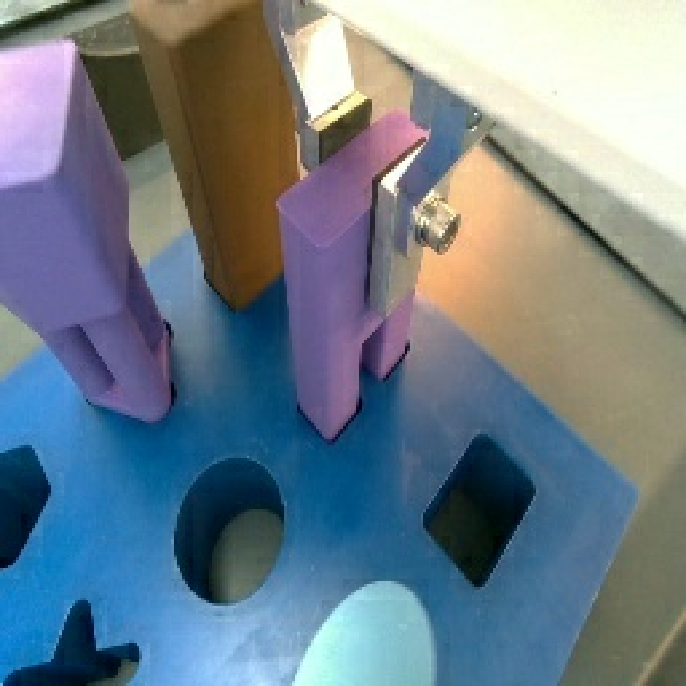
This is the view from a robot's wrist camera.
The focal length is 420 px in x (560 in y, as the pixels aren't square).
[INFO] camera range to the surface at [229, 250]: 0.19 m
[INFO] the surface at [210, 229] depth estimate: 0.18 m
[INFO] Euclidean the surface at [403, 580]–the surface at [668, 263]: 0.24 m
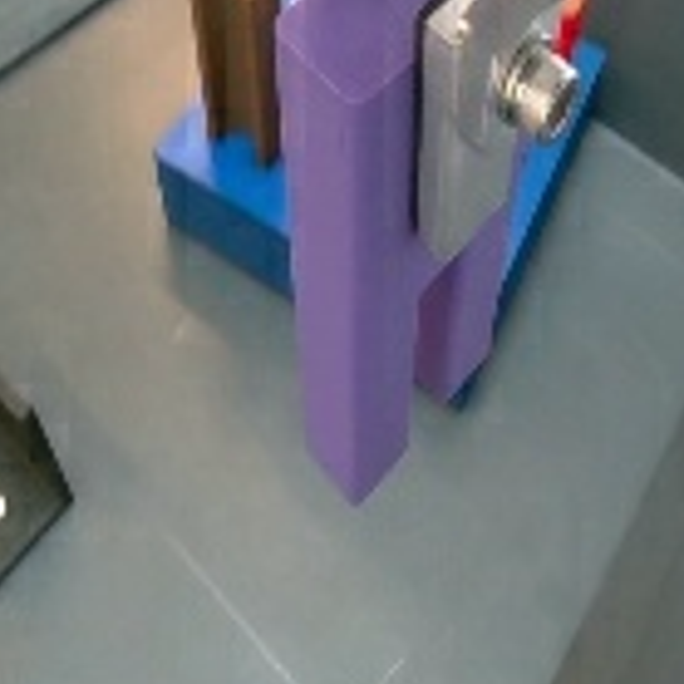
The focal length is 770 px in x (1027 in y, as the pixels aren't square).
[INFO] camera range to the surface at [238, 179]: 0.48 m
[INFO] the surface at [622, 622] depth estimate: 0.39 m
[INFO] Euclidean the surface at [622, 622]–the surface at [514, 342]: 0.15 m
